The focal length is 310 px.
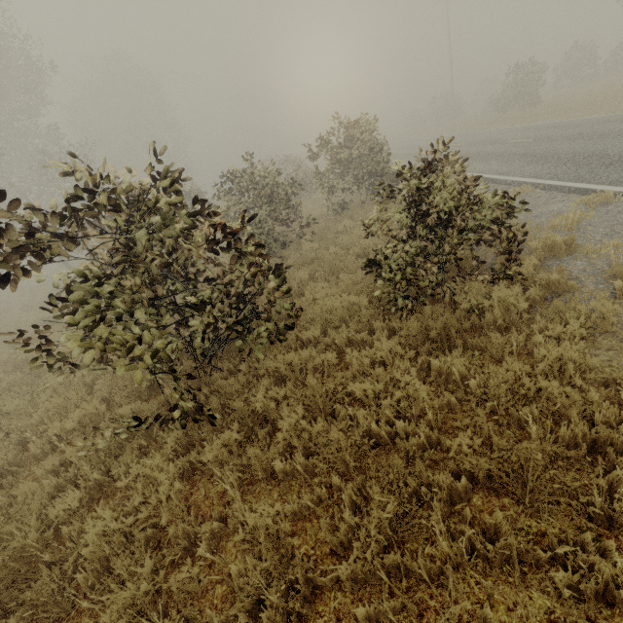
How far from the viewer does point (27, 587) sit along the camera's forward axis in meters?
3.37

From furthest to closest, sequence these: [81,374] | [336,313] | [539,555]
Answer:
1. [81,374]
2. [336,313]
3. [539,555]

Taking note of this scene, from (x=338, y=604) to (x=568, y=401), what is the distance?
280 centimetres

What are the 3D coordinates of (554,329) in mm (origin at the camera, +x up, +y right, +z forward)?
(-228, 3073, 3941)

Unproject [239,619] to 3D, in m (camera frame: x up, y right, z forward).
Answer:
(-2.46, -0.57, 2.49)

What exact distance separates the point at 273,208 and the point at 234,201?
1358mm

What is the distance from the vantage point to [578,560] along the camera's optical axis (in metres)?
2.17

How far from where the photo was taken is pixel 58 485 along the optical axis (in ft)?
14.8

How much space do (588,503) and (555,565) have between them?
571mm

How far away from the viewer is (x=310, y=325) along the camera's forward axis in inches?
231

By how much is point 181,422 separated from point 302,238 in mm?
8407

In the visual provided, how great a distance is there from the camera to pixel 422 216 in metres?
4.70

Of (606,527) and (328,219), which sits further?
(328,219)

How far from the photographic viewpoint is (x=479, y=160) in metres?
13.6

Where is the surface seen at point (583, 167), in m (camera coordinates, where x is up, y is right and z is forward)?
(3.91, 7.42, 8.49)

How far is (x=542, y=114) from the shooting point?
2019 centimetres

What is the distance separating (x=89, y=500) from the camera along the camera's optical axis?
14.0ft

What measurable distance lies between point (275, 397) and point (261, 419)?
0.37m

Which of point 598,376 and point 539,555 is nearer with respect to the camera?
point 539,555

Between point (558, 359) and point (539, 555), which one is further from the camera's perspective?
point (558, 359)

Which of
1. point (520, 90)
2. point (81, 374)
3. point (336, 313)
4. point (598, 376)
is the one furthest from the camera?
point (520, 90)

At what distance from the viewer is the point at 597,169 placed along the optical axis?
8.05 metres
